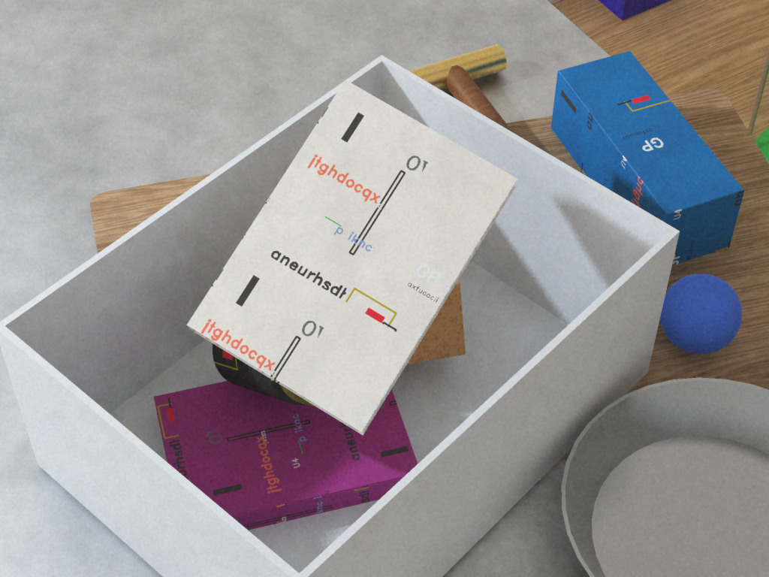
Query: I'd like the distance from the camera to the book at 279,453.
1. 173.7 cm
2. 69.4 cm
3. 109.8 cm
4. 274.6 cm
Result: 3.
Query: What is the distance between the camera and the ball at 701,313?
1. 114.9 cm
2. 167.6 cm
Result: 1.
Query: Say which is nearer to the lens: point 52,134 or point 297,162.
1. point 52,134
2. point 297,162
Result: 2.
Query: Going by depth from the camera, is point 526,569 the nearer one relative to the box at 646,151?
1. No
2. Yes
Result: 2.
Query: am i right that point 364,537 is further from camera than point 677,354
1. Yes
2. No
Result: 2.
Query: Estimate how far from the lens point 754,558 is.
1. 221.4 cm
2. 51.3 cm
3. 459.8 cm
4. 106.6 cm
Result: 4.
